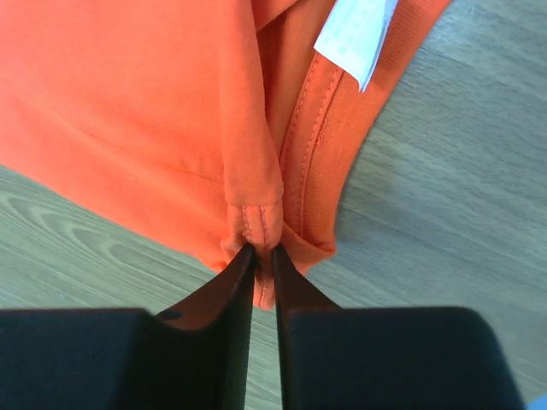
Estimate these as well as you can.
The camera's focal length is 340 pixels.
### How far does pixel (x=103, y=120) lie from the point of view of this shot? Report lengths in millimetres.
145 millimetres.

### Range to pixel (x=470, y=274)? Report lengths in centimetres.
15.1 centimetres.

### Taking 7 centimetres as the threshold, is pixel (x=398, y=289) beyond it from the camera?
Yes.

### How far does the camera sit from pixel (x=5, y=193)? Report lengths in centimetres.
19.2 centimetres.

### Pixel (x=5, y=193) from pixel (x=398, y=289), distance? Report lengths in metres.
0.222 metres.

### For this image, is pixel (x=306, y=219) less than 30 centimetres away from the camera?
Yes.

